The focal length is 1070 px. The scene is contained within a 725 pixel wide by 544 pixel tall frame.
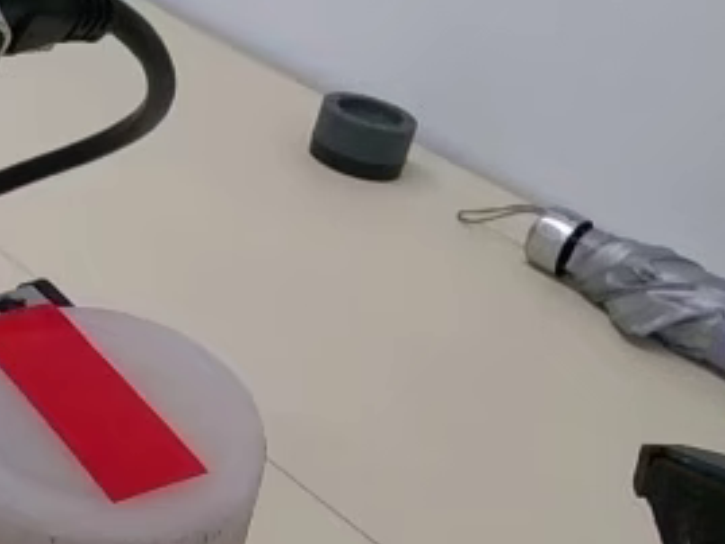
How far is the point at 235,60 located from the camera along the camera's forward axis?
0.84m

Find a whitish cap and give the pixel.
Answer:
[87, 456]

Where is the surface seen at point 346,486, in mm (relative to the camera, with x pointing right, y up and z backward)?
(-6, -82, -402)

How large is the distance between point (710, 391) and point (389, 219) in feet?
0.66

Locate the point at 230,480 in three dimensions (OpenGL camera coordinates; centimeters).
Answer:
(-1.5, -2.4, -12.1)

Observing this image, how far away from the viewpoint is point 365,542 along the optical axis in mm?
376

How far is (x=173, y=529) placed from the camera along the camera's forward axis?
0.368 ft

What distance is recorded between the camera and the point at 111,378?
0.13 meters

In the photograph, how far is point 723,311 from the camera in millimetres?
585

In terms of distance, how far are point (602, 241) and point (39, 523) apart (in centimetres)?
55.1

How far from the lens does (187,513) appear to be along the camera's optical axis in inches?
4.52

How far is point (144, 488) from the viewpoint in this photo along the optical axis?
11.6 cm

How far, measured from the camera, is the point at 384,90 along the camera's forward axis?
79.5cm
